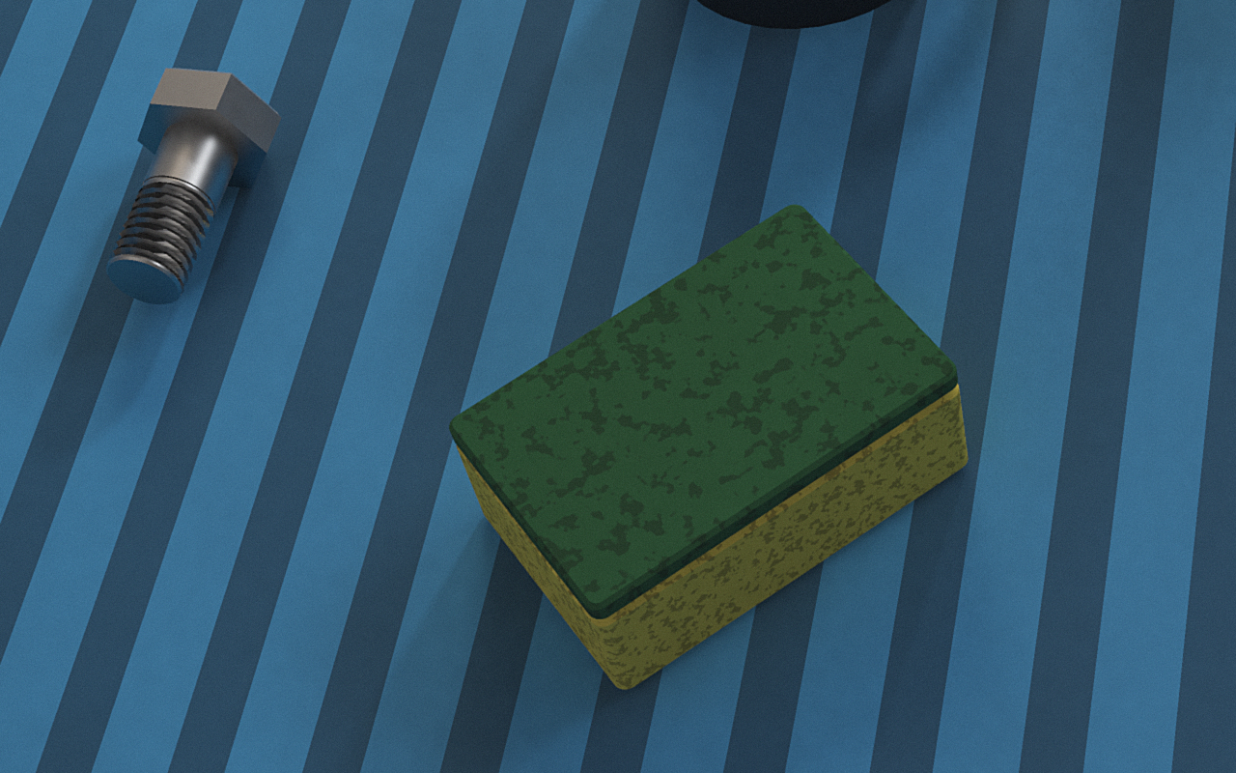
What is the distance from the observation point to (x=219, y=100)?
66.9 centimetres

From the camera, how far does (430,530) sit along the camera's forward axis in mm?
622

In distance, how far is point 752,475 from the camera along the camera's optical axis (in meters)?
0.570

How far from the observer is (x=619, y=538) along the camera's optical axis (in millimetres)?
567

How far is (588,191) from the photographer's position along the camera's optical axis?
2.204ft

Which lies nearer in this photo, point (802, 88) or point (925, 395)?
point (925, 395)

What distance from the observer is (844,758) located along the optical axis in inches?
22.47

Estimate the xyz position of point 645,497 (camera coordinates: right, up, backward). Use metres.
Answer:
(0.006, -0.023, -0.572)

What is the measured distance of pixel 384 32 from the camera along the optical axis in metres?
0.715

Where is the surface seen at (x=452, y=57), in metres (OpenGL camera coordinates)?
(-0.043, 0.086, -0.706)

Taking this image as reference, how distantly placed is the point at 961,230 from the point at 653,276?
0.244ft

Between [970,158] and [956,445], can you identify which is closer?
[956,445]

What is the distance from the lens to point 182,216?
0.662 metres

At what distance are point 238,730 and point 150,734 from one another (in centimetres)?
2.1

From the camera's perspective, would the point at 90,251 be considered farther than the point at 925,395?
Yes

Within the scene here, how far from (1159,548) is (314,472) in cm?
19.6

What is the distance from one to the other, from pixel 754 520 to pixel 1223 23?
0.637 feet

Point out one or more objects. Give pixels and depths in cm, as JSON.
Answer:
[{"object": "bolt", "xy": [187, 176], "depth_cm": 66.6}]
